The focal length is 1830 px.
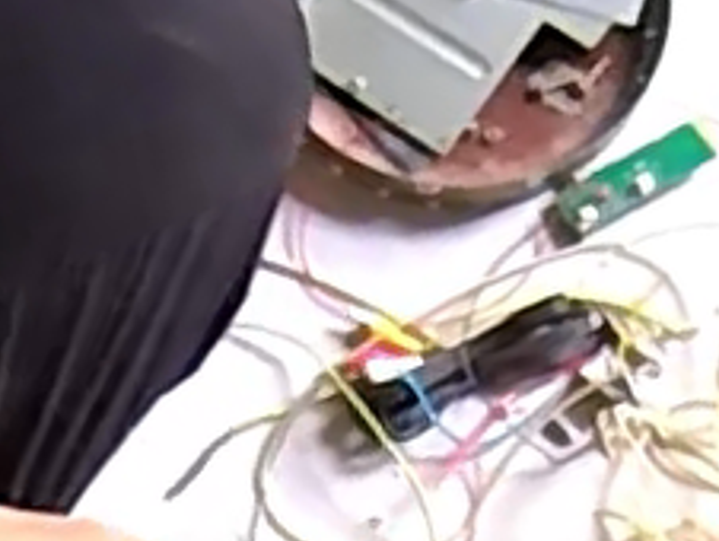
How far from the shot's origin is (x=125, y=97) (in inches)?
18.13

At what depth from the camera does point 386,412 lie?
2.784ft

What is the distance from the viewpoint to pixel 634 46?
0.914 meters

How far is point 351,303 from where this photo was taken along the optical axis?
87.3 centimetres

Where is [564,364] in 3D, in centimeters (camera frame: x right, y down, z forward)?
(9.5, 4.4, 86.0)

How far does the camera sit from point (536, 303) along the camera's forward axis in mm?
877

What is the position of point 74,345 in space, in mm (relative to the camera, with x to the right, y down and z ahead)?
(-73, 19, 465)

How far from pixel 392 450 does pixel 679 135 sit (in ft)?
0.684

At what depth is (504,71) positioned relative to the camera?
2.979 feet

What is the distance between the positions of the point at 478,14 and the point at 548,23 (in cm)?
3.4

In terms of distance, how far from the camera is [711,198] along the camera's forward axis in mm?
899

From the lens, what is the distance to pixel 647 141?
35.49 inches

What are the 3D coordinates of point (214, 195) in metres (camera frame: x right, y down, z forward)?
(-0.038, -0.020, 0.479)

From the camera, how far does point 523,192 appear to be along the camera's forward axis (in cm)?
89.7

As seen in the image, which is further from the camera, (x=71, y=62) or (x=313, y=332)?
(x=313, y=332)

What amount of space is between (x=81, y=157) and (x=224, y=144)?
41mm

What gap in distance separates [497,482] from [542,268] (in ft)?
0.349

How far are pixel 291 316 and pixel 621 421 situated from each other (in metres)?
0.160

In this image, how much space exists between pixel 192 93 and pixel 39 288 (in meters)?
0.063
